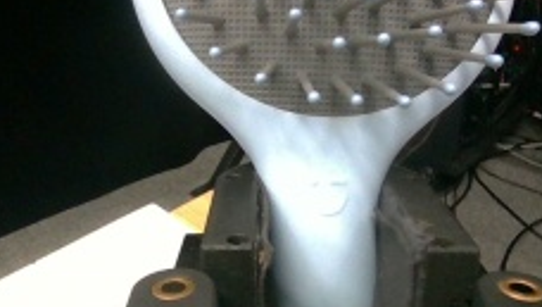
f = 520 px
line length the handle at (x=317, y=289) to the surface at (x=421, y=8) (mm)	51
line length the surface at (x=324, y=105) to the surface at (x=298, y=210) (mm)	19
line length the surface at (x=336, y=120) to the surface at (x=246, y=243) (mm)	29
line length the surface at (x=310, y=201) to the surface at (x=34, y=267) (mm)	406
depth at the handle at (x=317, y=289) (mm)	90
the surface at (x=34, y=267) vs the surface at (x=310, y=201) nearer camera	surface at (x=310, y=201)
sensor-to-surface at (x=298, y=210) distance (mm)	90
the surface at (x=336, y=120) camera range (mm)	90
